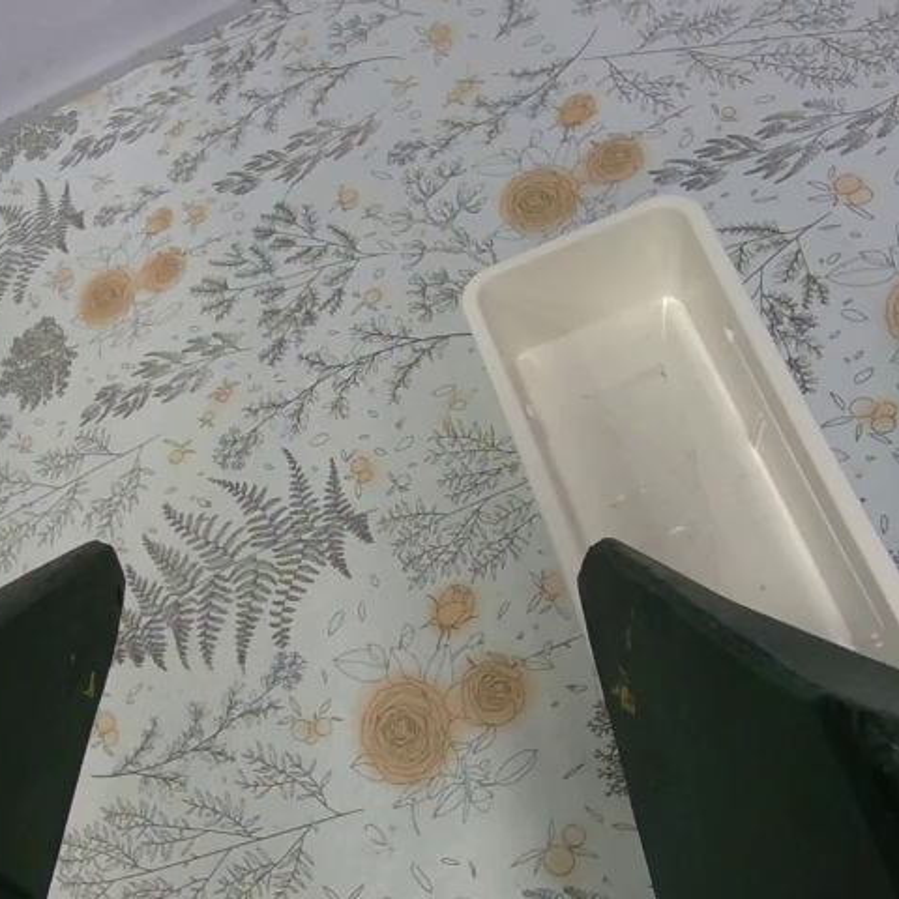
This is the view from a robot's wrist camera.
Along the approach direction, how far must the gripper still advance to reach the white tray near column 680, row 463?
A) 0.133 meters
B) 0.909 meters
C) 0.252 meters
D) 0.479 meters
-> A
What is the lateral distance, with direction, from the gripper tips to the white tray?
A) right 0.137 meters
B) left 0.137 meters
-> A
